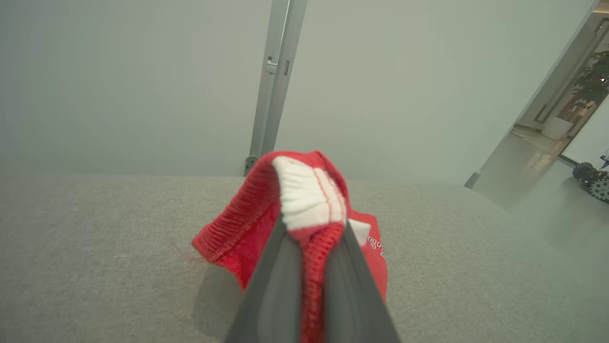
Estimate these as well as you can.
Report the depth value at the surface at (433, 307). Looks like 238 millimetres.
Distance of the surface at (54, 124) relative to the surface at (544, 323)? I get 852 millimetres.
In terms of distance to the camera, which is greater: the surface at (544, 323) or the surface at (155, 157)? The surface at (155, 157), by depth.
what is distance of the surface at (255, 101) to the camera Roughly 531 millimetres.
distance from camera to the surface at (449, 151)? Roughly 837 millimetres from the viewpoint.
